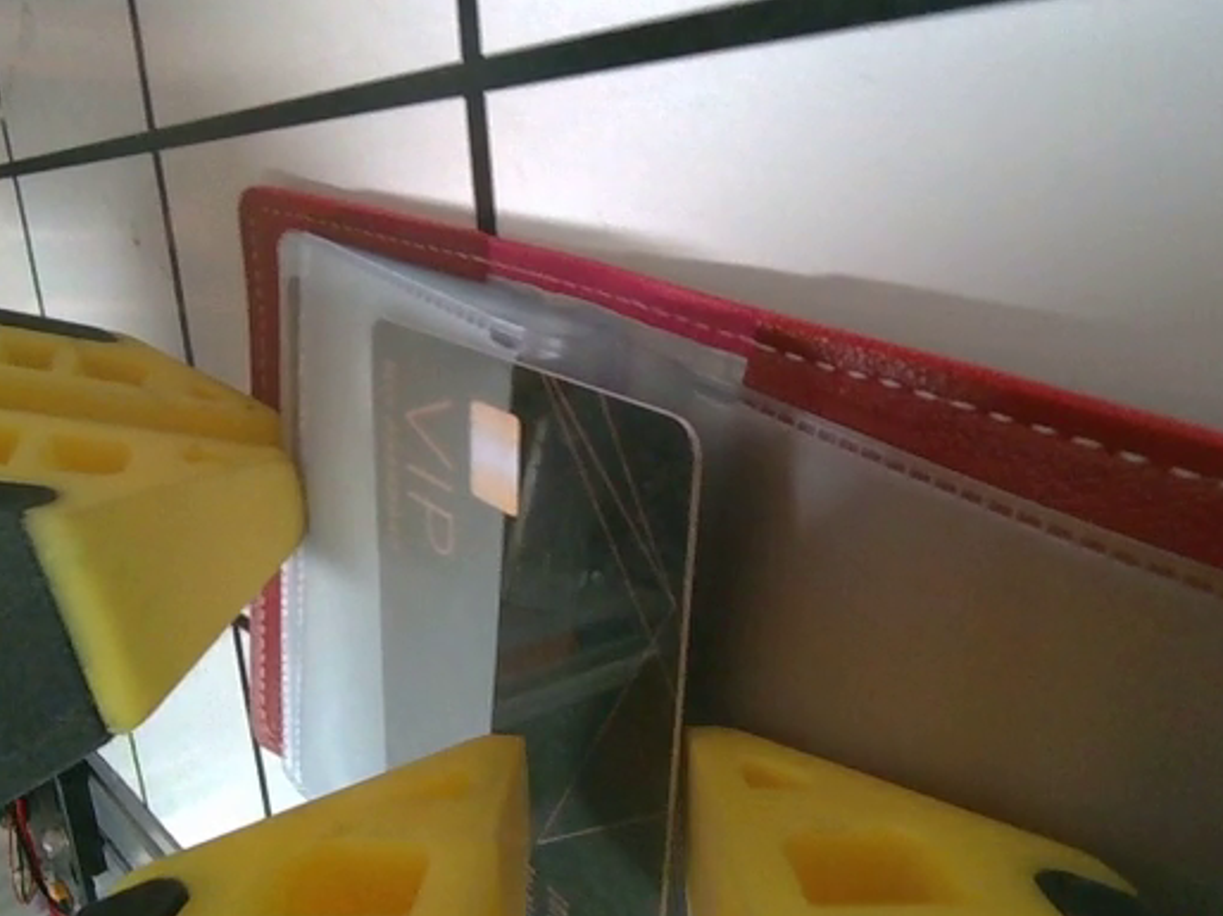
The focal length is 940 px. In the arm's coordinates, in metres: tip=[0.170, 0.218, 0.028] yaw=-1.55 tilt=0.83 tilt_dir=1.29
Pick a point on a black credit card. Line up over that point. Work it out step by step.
Black credit card: at (593, 638)
Spot straight below the gripper: (604, 779)
Error right in the picture ≈ -0.002 m
Error up in the picture ≈ 0.014 m
Picture right, in the arm's axes = (cos(yaw), sin(yaw)) = (cos(-1.55), sin(-1.55)) = (0.021, -1.000)
Picture up, in the arm's axes = (-sin(yaw), cos(yaw)) = (1.000, 0.021)
Move = error right × picture right + error up × picture up = -0.002 × (0.021, -1.000) + 0.014 × (1.000, 0.021) = (0.014, 0.002) m
Target = tip + move = (0.170, 0.218) + (0.014, 0.002) = (0.184, 0.220) m
Length of the move = √(0.014² + 0.002²) = 0.014 m
Lined up before moving (within 0.02 m)? 0.014 < 0.02, so yes
